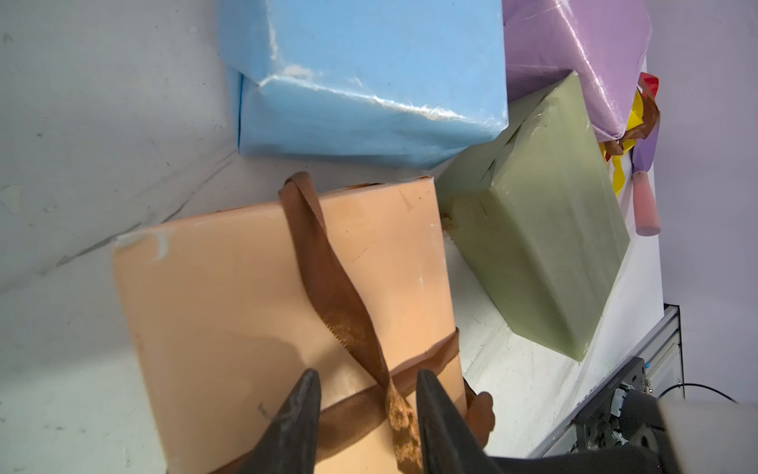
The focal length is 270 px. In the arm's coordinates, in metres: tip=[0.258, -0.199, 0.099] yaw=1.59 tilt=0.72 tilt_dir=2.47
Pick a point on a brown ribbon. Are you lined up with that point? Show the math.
Brown ribbon: at (340, 303)
Spot straight below the gripper: (353, 366)
Offset right in the image ≈ -0.008 m
Offset up in the image ≈ 0.026 m
Image right, in the arm's axes = (cos(yaw), sin(yaw)) = (cos(1.59), sin(1.59)) = (-0.019, 1.000)
Image up, in the arm's axes = (-sin(yaw), cos(yaw)) = (-1.000, -0.019)
Move = offset right × image right + offset up × image up = -0.008 × (-0.019, 1.000) + 0.026 × (-1.000, -0.019) = (-0.026, -0.008) m
Goal = tip + move = (0.258, -0.199) + (-0.026, -0.008) = (0.232, -0.207) m
Distance to move = √((-0.026)² + (-0.008)²) = 0.027 m
Lined up (within 0.02 m)? 0.027 ≥ 0.02, so no
